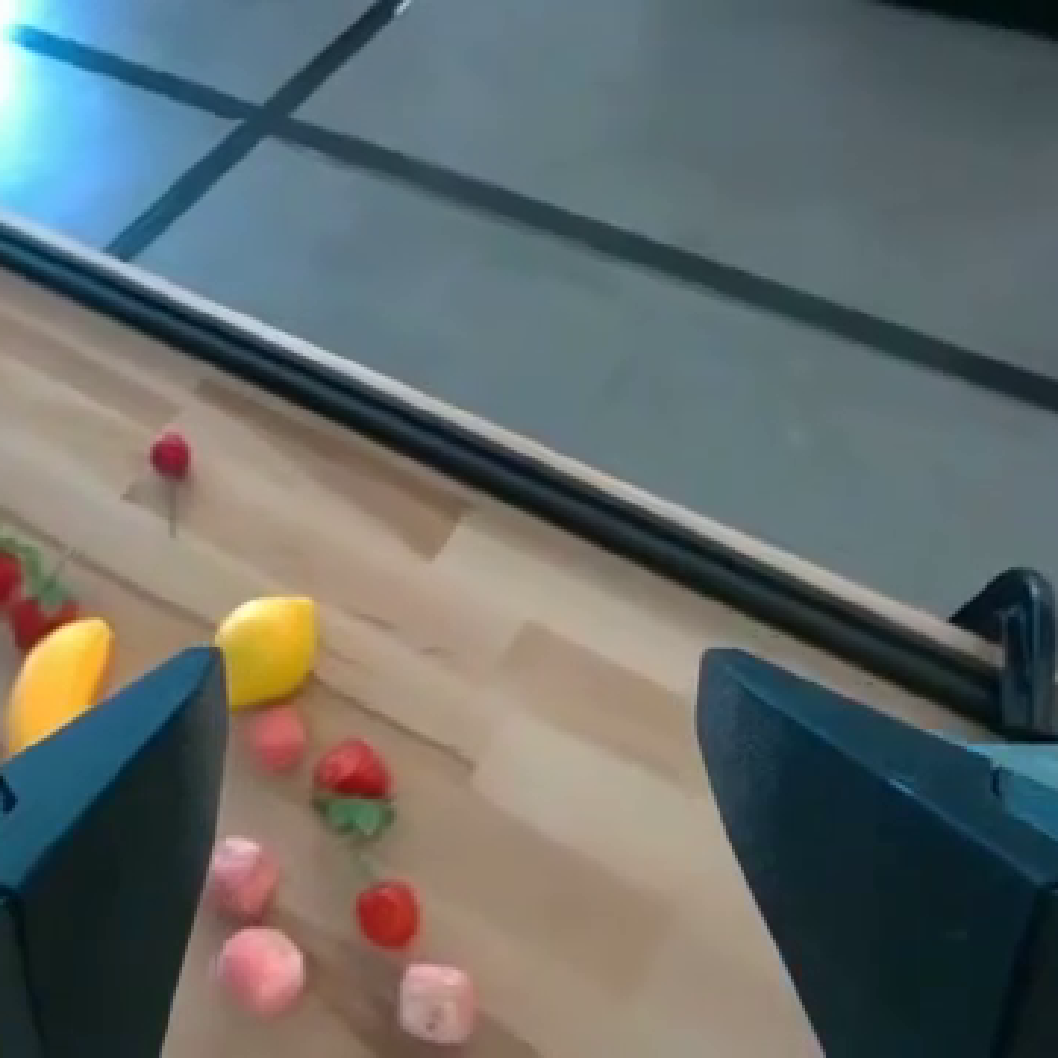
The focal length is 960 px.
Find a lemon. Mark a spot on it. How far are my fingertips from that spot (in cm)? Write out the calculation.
Where the fingertips would meet: pixel (491, 687), depth ≈ 10.9 cm
Lemon: pixel (268, 630), depth ≈ 41.9 cm
Forward = object depth - fingertip depth = 41.9 - 10.9 = 31.0 cm
Right of the fingertips ≈ -6.7 cm
Down from the fingertips ≈ 2.8 cm
Total distance = √(forward² + right² + down²) = √(31.0² + (-6.7)² + 2.8²) = 31.8 cm
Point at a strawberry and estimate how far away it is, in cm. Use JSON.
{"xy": [354, 774], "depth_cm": 39.3}
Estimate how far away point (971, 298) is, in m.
1.750
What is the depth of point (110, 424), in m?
0.534
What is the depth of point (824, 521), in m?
1.506
